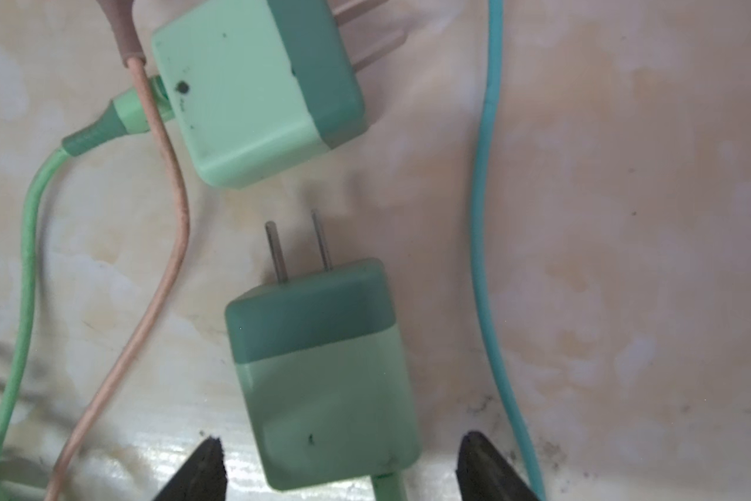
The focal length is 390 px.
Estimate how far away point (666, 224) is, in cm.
10.8
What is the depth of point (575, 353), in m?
0.11
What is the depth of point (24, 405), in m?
0.13
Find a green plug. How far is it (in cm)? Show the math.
Position in the image: (312, 328)
Edges: (252, 429), (412, 397)
Span in the image = sqrt((412 - 252)^2 + (429 - 397)^2) = 163 px
Actual span: about 4.1 cm
Depth = focal length * actual span / span in the image = 390 * 4.1 / 163 = 9.8 cm
